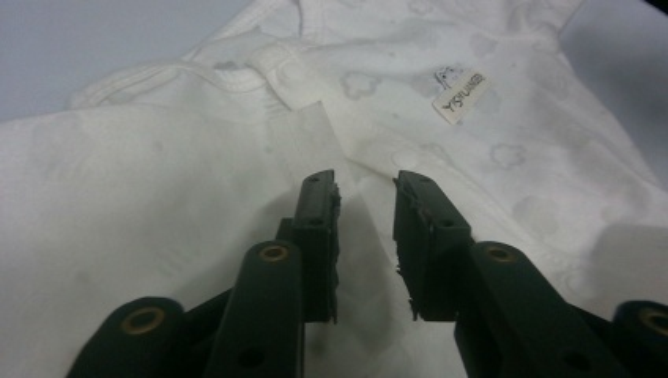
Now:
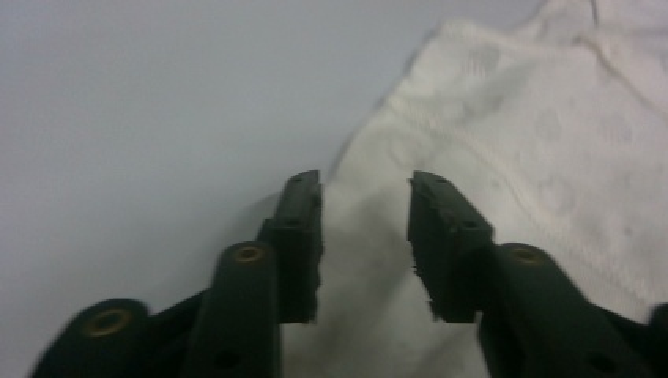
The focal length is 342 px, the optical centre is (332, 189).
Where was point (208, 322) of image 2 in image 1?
on the gripper
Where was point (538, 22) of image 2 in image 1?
[207, 43]
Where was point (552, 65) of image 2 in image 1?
[201, 102]
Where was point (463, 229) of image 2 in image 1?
on the gripper
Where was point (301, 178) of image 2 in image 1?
on the gripper
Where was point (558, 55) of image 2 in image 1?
[214, 88]
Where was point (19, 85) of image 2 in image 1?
out of view
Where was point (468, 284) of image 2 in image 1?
on the gripper
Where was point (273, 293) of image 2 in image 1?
on the gripper
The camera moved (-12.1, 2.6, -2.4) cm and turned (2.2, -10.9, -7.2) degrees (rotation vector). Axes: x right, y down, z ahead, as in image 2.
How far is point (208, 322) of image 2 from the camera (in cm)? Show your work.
In image 1: it moves with the camera, so can't triangulate
Depth by eye: about 5.3 cm
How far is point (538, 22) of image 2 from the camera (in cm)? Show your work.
In image 1: (207, 43)
Lens distortion: small
With the camera's turn undone = (207, 43) rotated by (-2.2, 10.9, 7.2) degrees = (295, 55)
Parallax in x = 295 - 538 = -243 px
Pixels from centre = 295 - 332 = -37 px
Depth = (focal length * move right - pixels from centre * move ahead) / parallax = (342 * (-12.1) - (-37) * (-2.4)) / (-243) = (-4138.2 - 88.8) / (-243) = -4227 / (-243) = 17.4 cm
